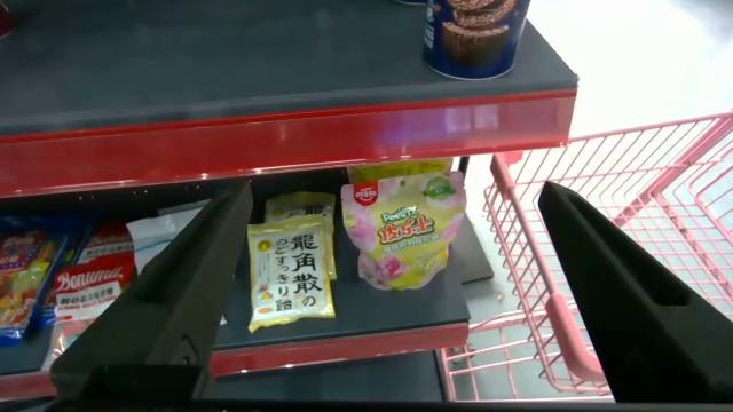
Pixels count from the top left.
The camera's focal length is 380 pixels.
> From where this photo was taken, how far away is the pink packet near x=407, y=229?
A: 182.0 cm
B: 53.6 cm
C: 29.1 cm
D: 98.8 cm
B
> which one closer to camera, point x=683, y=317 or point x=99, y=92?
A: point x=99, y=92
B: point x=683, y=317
B
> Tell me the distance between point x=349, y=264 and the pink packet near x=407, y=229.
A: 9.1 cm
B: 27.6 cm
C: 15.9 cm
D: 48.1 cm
C
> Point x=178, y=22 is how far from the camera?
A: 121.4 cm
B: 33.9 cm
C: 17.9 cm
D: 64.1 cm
B
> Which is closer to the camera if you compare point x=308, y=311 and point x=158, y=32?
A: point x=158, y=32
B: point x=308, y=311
A
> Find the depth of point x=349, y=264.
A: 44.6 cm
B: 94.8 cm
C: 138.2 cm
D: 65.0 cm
D
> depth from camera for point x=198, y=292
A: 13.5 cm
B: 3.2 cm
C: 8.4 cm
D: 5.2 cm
C
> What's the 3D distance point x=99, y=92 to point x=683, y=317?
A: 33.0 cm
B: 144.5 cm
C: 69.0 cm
A
